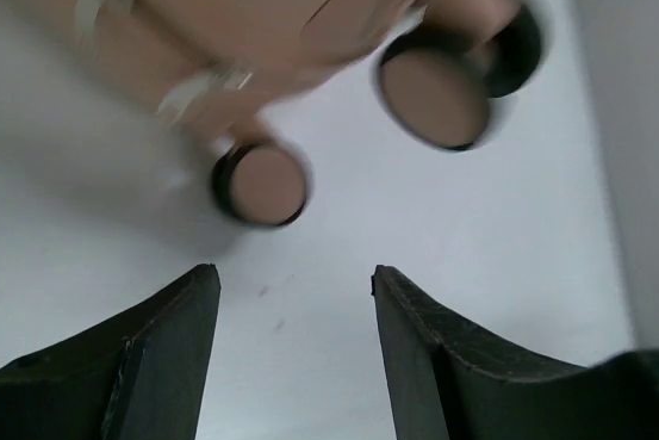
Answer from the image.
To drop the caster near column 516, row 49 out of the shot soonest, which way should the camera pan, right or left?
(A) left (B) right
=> A
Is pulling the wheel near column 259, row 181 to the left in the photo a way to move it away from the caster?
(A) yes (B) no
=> A
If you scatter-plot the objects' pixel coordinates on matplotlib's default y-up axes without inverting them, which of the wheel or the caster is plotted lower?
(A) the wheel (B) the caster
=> B
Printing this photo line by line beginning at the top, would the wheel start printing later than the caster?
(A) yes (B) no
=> A
